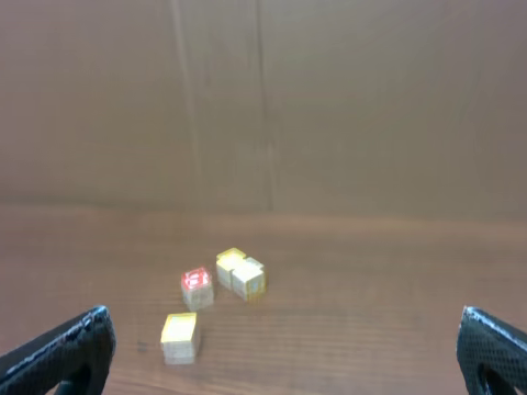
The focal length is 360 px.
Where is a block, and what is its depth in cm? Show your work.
Pixel: (197, 285)
Endpoints: (191, 271), (203, 307)
Apparent size = √((203 - 191)² + (307 - 271)²) = 38 px
Real size ≈ 4.5 cm
Distance = focal length × real size / apparent size = 360 × 4.5 / 38 = 42.6 cm
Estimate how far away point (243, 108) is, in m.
0.616
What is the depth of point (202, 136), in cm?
65.1
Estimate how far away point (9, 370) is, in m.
0.061
